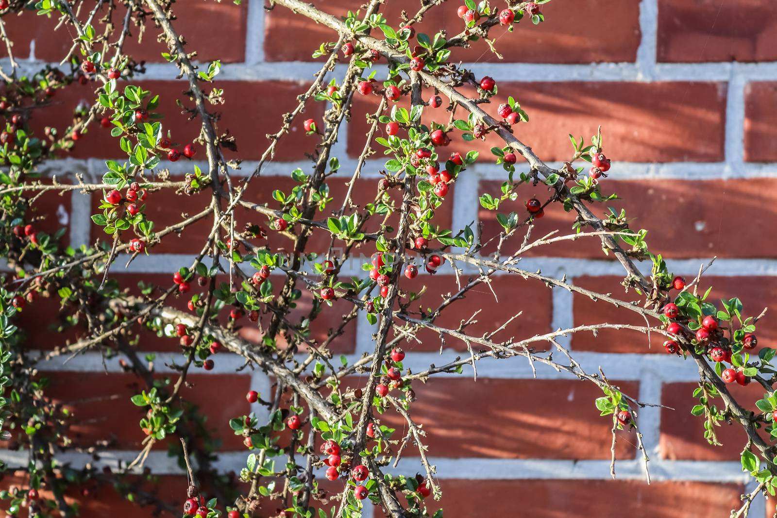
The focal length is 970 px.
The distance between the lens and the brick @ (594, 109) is 60.0 centimetres.
